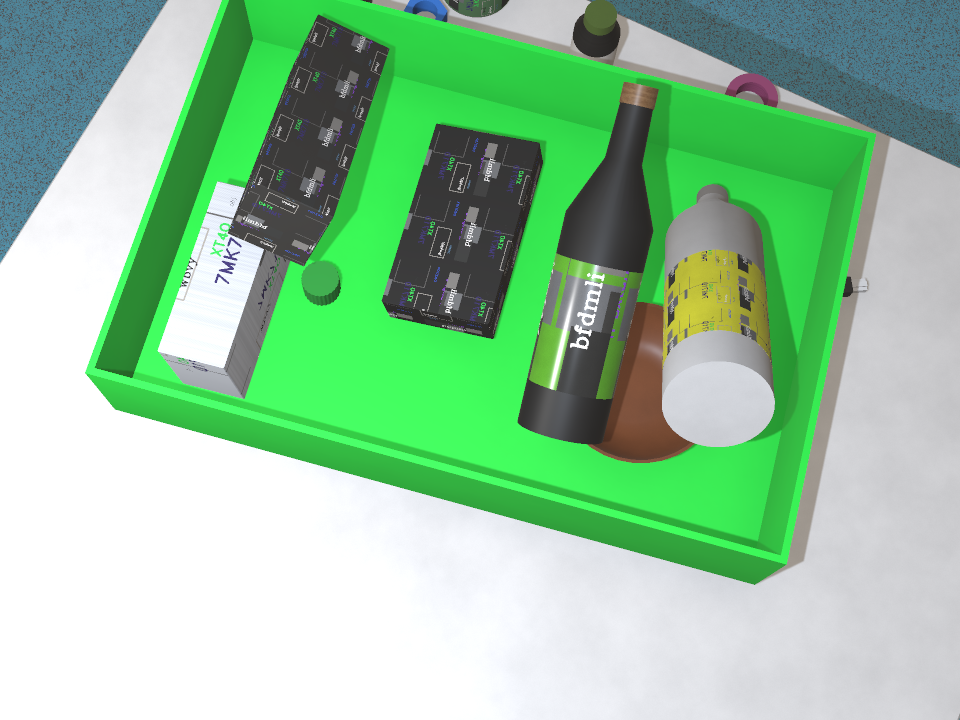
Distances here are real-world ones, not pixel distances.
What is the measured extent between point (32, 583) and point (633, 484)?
0.541 metres

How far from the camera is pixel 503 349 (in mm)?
1340

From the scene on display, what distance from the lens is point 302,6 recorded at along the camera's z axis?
4.382 ft

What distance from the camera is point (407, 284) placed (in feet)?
4.299

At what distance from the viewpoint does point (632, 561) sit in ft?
4.234

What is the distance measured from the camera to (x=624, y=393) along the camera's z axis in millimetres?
1328

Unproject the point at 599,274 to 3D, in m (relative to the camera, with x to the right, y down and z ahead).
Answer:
(0.098, -0.070, 1.187)

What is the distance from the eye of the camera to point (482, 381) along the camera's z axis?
133.1 centimetres

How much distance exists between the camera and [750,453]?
132.0 centimetres

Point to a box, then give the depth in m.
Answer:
(310, 142), 1.213 m

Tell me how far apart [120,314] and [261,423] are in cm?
15.9

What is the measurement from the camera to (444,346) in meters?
1.339

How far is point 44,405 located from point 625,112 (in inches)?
23.06

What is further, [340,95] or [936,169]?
[936,169]

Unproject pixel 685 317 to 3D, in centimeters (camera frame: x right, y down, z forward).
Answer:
(16.7, -3.5, 117.0)

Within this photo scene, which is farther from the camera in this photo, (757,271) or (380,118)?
(380,118)

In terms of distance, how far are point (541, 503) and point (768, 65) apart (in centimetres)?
142.9

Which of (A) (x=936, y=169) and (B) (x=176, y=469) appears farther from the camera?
(A) (x=936, y=169)
